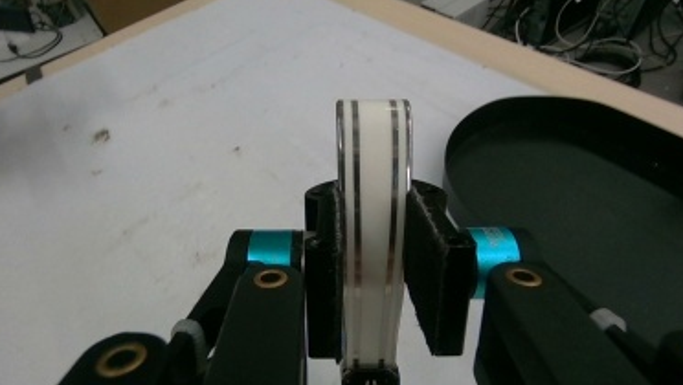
What's the range from the camera to the pale strap at (369,255) (cm)? Round it. Format: JSON
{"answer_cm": 10}

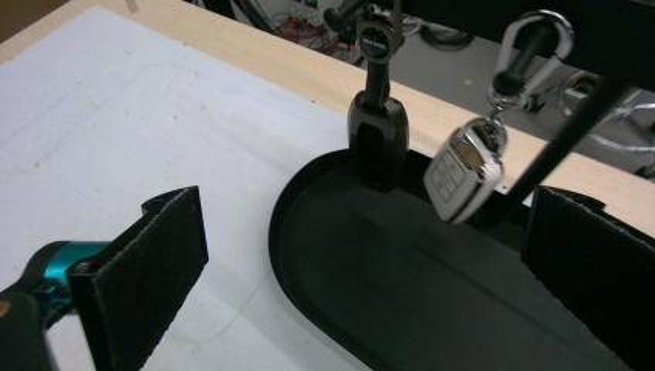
What's the range from the camera to the silver car key fob at (462,170) (cm)? Round it. Format: JSON
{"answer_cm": 18}

